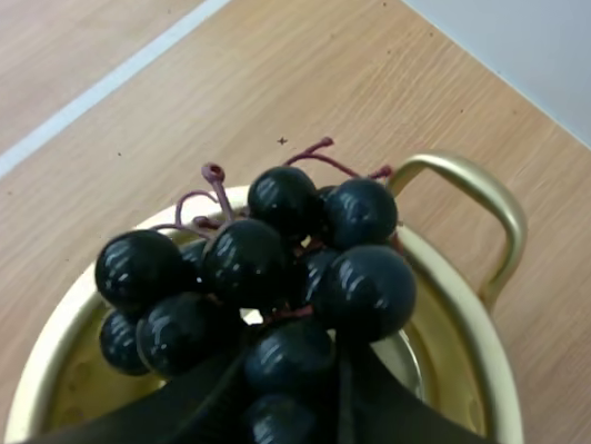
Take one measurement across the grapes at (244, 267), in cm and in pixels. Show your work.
True size ≈ 2.2 cm
Edges: (239, 306), (251, 219)
Size in the image = sqrt((251 - 239)^2 + (306 - 219)^2) = 88 px
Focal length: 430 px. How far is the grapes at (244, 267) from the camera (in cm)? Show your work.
Distance = focal length * true size / size in the image = 430 * 2.2 / 88 = 10.8 cm
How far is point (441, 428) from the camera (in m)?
0.061
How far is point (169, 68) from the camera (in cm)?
26.3
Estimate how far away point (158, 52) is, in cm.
26.7
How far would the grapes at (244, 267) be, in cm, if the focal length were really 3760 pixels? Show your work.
Distance = focal length * true size / size in the image = 3760 * 2.2 / 88 = 94.0 cm
